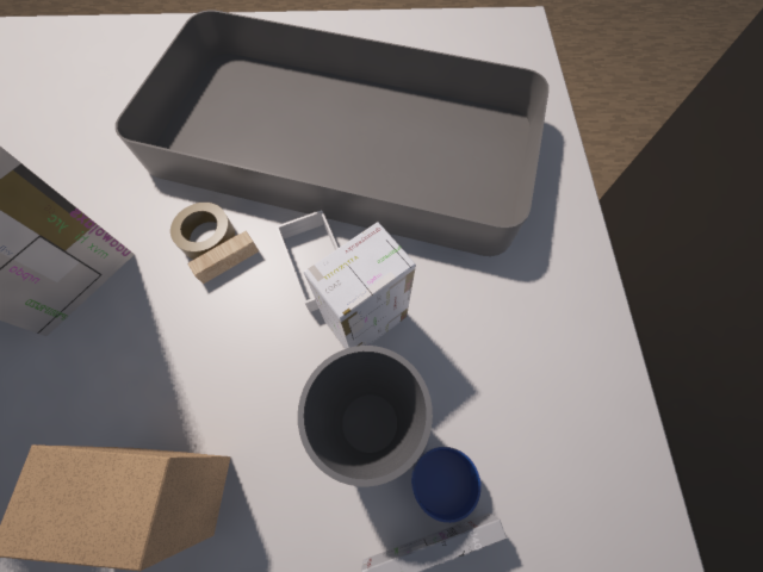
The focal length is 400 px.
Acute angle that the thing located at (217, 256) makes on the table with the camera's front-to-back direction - 55 degrees
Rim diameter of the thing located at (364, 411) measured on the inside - 7 cm
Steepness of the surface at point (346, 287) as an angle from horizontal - 0 degrees
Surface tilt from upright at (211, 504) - 0 degrees
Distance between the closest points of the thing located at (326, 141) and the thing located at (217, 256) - 4 cm
